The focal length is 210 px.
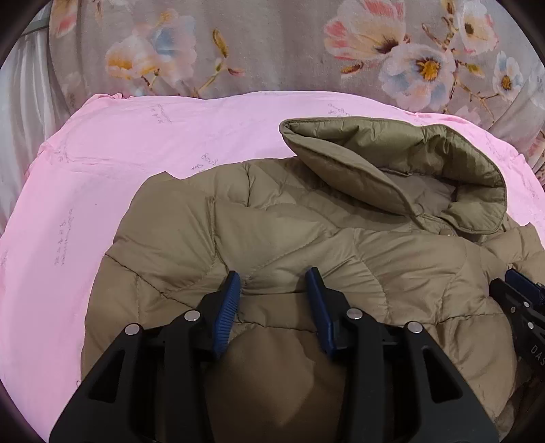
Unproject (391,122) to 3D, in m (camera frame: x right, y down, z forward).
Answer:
(0.118, -0.098, 0.168)

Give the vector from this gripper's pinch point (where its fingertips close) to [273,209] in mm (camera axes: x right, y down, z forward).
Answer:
(1, -43, 22)

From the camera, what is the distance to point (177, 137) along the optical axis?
0.280 metres

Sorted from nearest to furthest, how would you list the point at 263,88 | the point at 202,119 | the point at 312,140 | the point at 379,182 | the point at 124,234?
1. the point at 124,234
2. the point at 379,182
3. the point at 312,140
4. the point at 202,119
5. the point at 263,88

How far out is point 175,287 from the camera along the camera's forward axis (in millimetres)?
104

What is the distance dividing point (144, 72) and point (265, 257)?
53.9cm

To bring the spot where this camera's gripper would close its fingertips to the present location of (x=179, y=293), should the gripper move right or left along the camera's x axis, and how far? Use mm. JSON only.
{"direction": "left", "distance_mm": 50}

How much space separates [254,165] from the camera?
19.8 cm

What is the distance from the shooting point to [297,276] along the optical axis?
0.116m

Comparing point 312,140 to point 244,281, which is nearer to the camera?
point 244,281

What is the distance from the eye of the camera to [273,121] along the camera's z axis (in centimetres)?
30.4

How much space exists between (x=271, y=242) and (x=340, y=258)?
44mm

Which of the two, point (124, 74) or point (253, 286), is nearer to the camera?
point (253, 286)

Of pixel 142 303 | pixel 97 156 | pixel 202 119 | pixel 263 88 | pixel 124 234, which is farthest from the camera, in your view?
pixel 263 88

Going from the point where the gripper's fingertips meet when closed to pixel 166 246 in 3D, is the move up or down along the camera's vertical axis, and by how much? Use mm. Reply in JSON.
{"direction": "up", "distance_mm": 20}

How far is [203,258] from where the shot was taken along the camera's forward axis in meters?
0.119

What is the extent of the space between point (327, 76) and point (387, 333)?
0.470 m

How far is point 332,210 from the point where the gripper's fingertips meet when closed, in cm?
6.8

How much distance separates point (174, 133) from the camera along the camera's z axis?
0.286 m

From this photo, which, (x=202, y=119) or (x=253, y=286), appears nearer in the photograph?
(x=253, y=286)

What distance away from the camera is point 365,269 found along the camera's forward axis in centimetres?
11.6

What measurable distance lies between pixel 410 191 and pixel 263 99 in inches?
12.51

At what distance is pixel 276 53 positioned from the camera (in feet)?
1.074

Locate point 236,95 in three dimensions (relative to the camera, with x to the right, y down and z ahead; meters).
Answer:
(-0.078, -0.271, 0.393)

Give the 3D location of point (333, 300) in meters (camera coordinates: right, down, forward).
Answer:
(0.026, 0.034, 0.083)

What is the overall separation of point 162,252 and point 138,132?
28.3 cm

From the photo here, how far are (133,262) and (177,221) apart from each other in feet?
0.125
